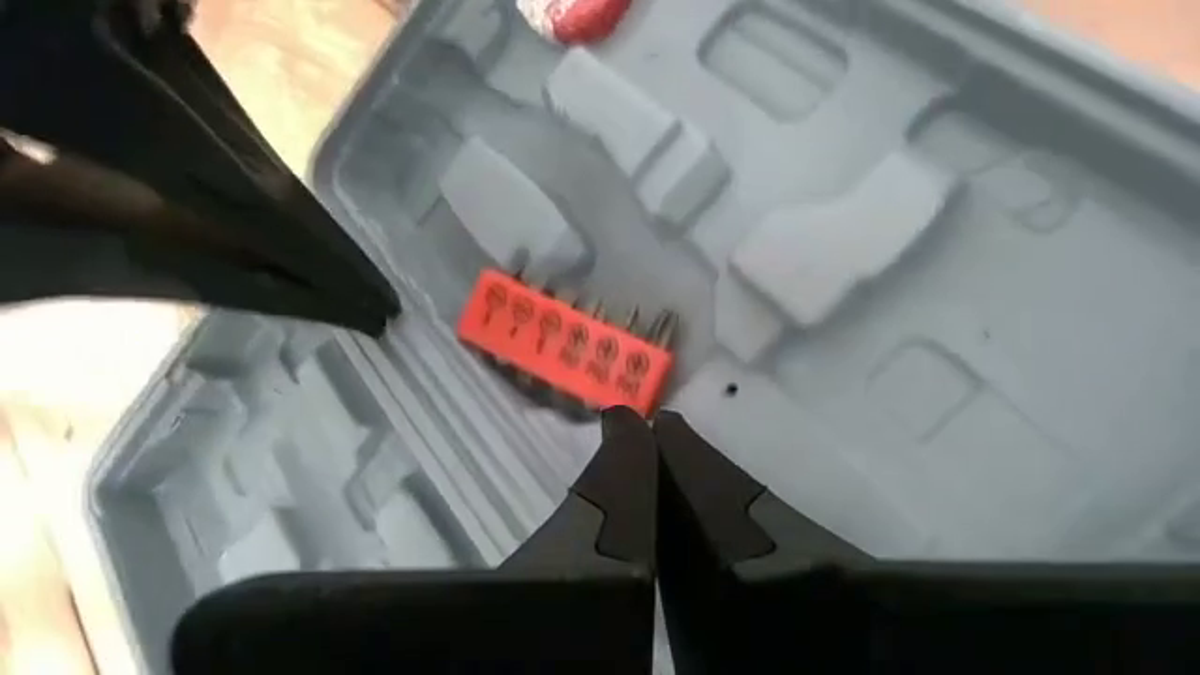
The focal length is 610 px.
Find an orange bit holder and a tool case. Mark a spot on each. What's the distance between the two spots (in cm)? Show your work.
Orange bit holder: pixel (593, 362), depth ≈ 13.8 cm
Tool case: pixel (876, 180), depth ≈ 12.5 cm
Offset in the image plane ≈ 6.9 cm
Depth offset = 13.8 - 12.5 = 1.3 cm
Total distance = √(offset in the image plane² + depth offset²) = √(6.9² + 1.3²) = 7.0 cm
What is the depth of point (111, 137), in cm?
9.9
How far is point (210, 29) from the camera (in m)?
0.253
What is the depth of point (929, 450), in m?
0.116
